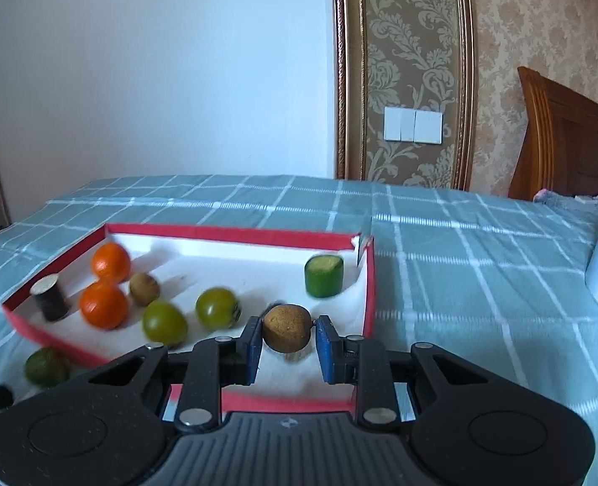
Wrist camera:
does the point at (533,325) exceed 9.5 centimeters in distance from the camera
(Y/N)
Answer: Y.
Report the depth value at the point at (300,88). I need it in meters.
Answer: 0.785
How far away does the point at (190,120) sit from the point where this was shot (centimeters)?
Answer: 80.4
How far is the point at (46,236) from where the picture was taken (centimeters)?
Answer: 39.6
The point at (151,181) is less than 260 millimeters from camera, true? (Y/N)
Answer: N.
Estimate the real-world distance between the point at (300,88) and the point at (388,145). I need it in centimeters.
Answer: 28.2
